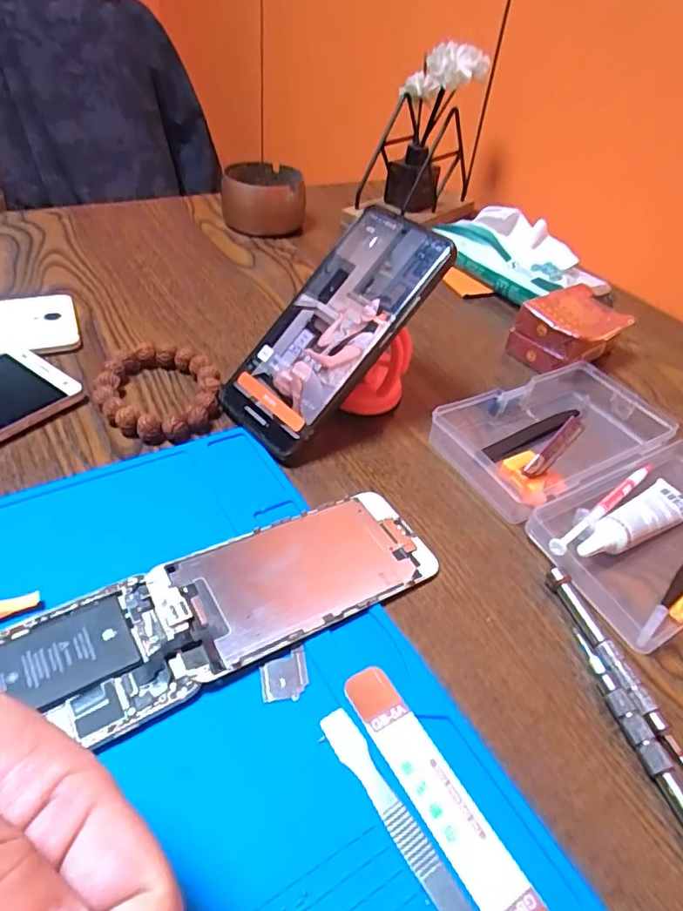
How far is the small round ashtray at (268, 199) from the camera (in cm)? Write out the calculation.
Endpoints: (220, 199), (306, 199)
Actual size ~ 9.1 cm
Apparent size = 306 - 220 = 86 px
Focal length ~ 560 px
Distance = focal length * actual size / apparent size = 560 * 9.1 / 86 = 59.3 cm
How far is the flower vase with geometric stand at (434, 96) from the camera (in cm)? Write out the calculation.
Endpoints: (444, 41), (410, 214)
Actual size ~ 18.7 cm
Apparent size = sqrt((444 - 410)**2 + (214 - 41)**2) = 176 px
Distance = focal length * actual size / apparent size = 560 * 18.7 / 176 = 59.5 cm
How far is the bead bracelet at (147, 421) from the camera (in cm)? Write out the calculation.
Endpoints: (91, 394), (219, 394)
Actual size ~ 8.4 cm
Apparent size = 219 - 91 = 128 px
Distance = focal length * actual size / apparent size = 560 * 8.4 / 128 = 36.8 cm
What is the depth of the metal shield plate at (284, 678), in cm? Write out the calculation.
Endpoints: (295, 647), (295, 701)
Actual size ~ 2.3 cm
Apparent size = 701 - 647 = 54 px
Distance = focal length * actual size / apparent size = 560 * 2.3 / 54 = 23.9 cm
